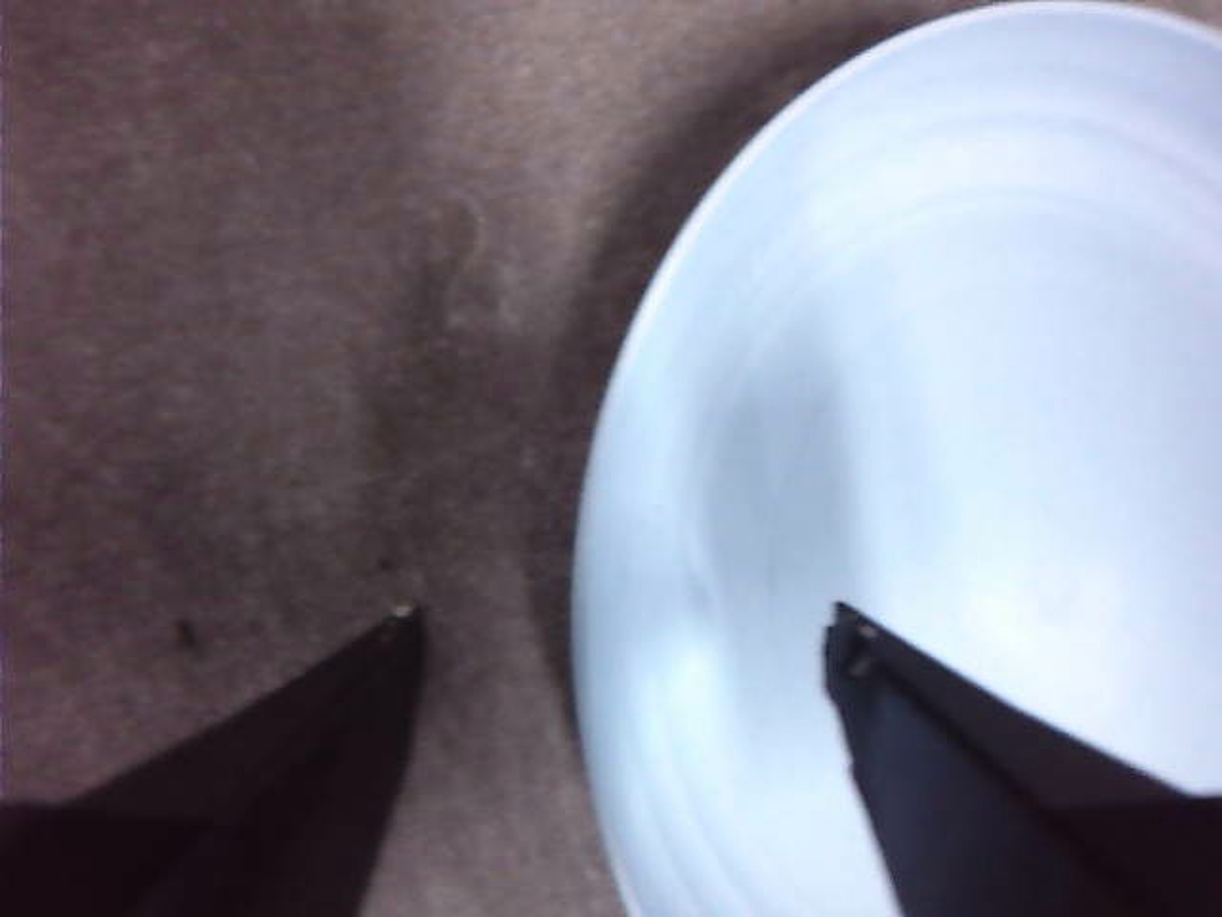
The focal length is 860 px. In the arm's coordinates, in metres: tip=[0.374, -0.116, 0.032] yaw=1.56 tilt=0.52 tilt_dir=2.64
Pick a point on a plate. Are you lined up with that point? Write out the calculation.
Plate: pixel (913, 392)
Where the gripper would land: (605, 653)
Error right in the picture: about 0.061 m
Error up in the picture: about 0.046 m
Picture right, in the arm's axes = (cos(yaw), sin(yaw)) = (cos(1.56), sin(1.56)) = (0.011, 1.000)
Picture up, in the arm's axes = (-sin(yaw), cos(yaw)) = (-1.000, 0.011)
Move = error right * picture right + error up * picture up = 0.061 * (0.011, 1.000) + 0.046 * (-1.000, 0.011) = (-0.045, 0.062) m
New position = tip + move = (0.374, -0.116) + (-0.045, 0.062) = (0.329, -0.054) m
Distance to move = sqrt((-0.045)^2 + 0.062^2) = 0.077 m
Lined up (within 0.02 m)? 0.077 >= 0.02, so no
